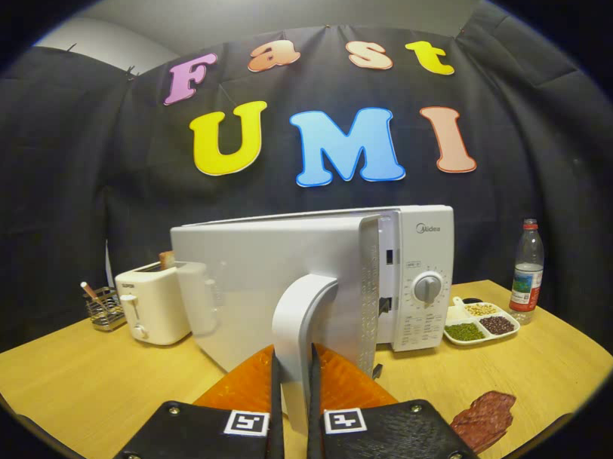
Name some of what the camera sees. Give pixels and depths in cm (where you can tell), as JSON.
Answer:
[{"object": "white microwave", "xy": [420, 284], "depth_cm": 27.4}, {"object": "water bottle", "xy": [527, 270]}, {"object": "wooden table", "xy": [93, 390]}, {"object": "white toaster", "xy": [152, 304], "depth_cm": 32.8}]

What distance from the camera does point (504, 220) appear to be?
0.63 meters

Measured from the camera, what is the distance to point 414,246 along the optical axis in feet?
0.89

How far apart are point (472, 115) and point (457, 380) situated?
918 millimetres

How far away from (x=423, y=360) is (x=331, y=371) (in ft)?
0.88

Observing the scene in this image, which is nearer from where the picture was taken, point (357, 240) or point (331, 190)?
point (357, 240)

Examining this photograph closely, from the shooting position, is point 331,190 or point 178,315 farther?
point 331,190

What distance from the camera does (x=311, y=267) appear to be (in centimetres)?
12.6

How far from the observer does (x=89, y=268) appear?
0.65m

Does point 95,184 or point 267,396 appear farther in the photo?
point 95,184

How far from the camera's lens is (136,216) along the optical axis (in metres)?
0.77

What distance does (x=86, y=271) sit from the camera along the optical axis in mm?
630

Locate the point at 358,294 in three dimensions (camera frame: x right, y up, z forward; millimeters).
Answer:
(27, -37, 119)

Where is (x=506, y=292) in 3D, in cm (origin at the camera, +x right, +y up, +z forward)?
(47.1, -15.3, 41.7)

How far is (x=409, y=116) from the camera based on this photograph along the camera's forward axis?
686 millimetres

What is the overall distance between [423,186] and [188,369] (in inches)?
30.23

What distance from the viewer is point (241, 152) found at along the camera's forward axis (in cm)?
74.4

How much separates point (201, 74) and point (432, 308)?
3.860 feet
